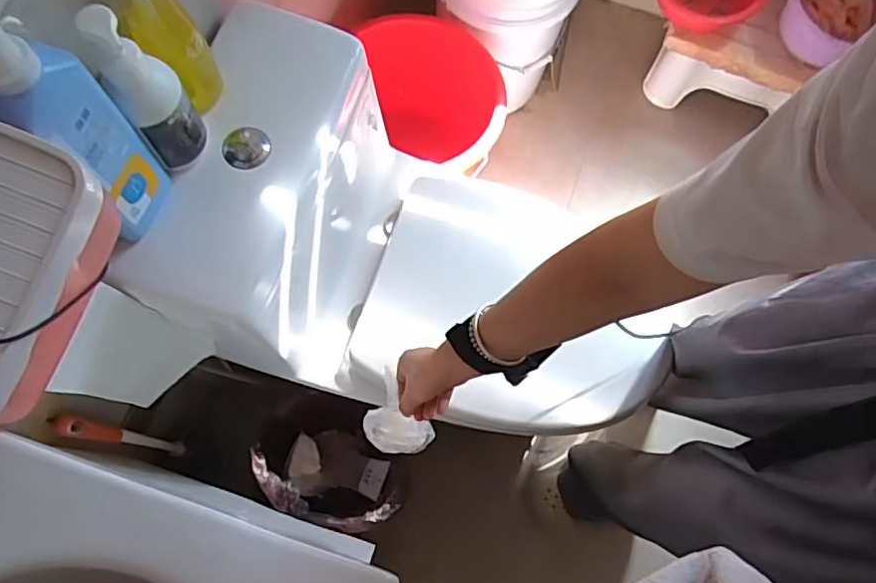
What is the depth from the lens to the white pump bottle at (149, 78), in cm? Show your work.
Opposite edges: (84, 7), (198, 158)
True size parallel to the image plane ≈ 19.8 cm
Size in the image = √((198 - 84)² + (158 - 7)²) = 189 px
Focal length ≈ 600 px
Distance = focal length · true size / size in the image = 600 · 19.8 / 189 = 62.9 cm
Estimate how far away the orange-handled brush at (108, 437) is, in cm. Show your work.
Opposite edges: (47, 422), (184, 453)
True size parallel to the image plane ≈ 21.3 cm
Size in the image = √((184 - 47)² + (453 - 422)²) = 140 px
Distance = focal length · true size / size in the image = 600 · 21.3 / 140 = 91.3 cm
